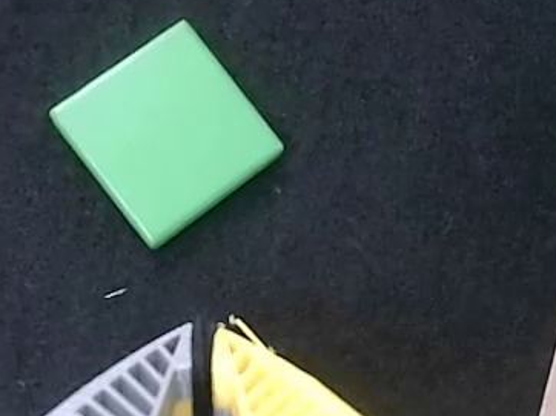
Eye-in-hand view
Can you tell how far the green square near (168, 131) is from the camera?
approx. 14.4 cm
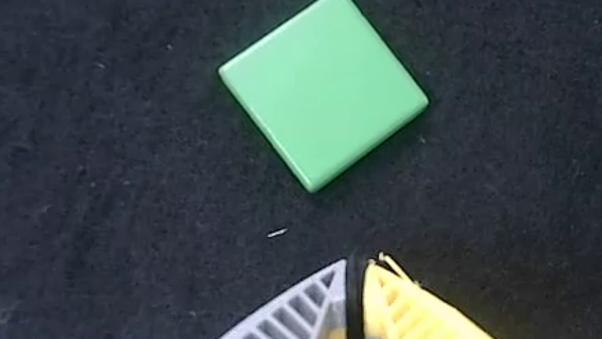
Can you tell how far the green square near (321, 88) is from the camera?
approx. 14.4 cm
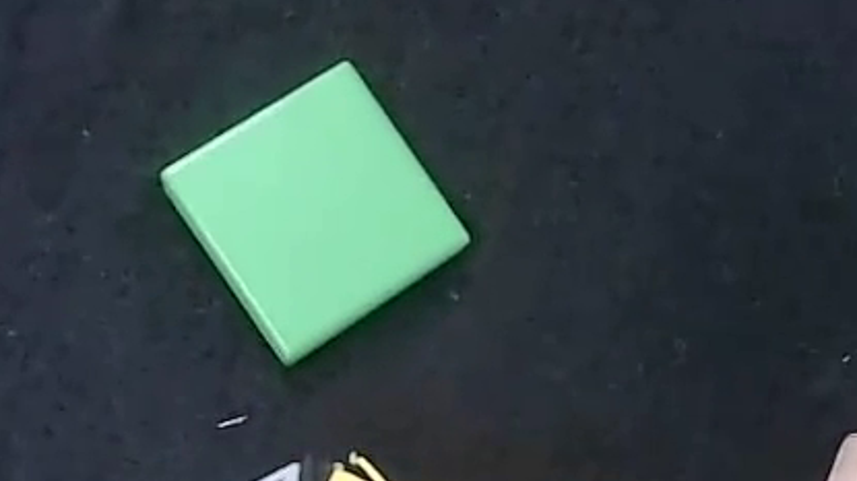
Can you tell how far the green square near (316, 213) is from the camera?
approx. 14.4 cm
